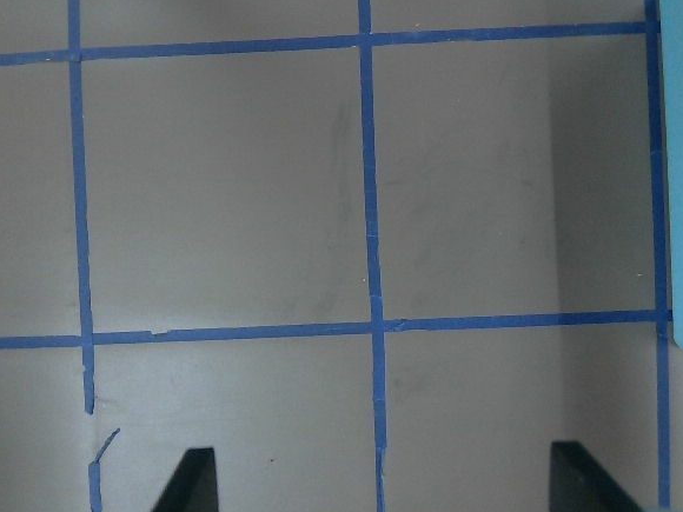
<question>How far away does the surface at x=317, y=457 sit from the point where this was shot? Report lengths in m.</question>
<answer>~0.47m</answer>
<question>How far into the scene is the surface at x=391, y=192, counting from the camera? Report lengths in m.</question>
<answer>~0.46m</answer>
<question>For the log: distance between the surface at x=170, y=118 and the surface at x=326, y=117? Report lengths in m.</question>
<answer>~0.13m</answer>
